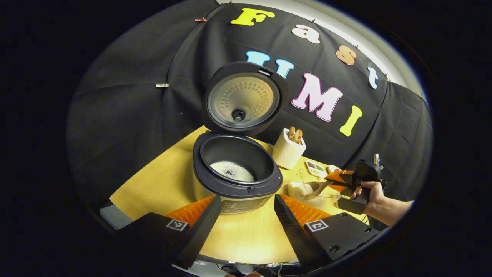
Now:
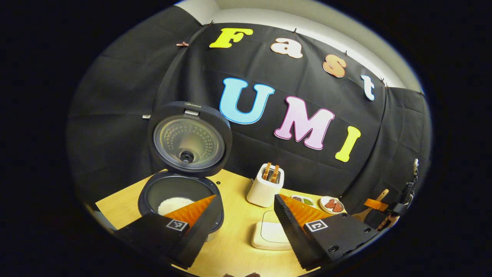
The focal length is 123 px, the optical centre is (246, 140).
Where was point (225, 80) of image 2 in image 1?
[248, 53]
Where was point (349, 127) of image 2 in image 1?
[354, 107]
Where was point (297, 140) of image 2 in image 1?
[310, 110]
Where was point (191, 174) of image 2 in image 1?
[237, 133]
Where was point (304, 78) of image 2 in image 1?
[320, 60]
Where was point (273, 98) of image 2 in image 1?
[292, 73]
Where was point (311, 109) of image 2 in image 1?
[324, 86]
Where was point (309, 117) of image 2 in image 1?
[321, 93]
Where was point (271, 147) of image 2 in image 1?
[288, 114]
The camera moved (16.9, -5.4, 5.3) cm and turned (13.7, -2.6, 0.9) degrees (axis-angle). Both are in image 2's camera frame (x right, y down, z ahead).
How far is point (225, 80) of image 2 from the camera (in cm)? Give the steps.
Same point in image 1: (248, 53)
Lens distortion: too large to triangulate
Estimated depth ≈ 70.6 cm
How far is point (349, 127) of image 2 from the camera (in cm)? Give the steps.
Same point in image 1: (354, 107)
Lens distortion: too large to triangulate
Estimated depth ≈ 63.9 cm
